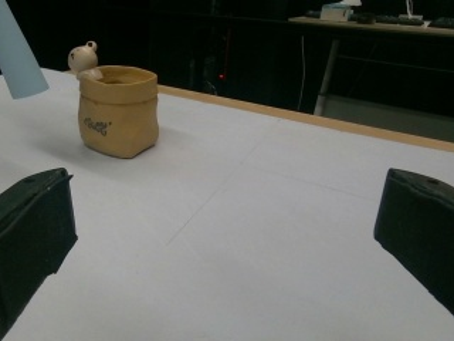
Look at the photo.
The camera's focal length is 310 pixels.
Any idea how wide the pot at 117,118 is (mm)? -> 79
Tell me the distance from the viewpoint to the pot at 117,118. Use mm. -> 295
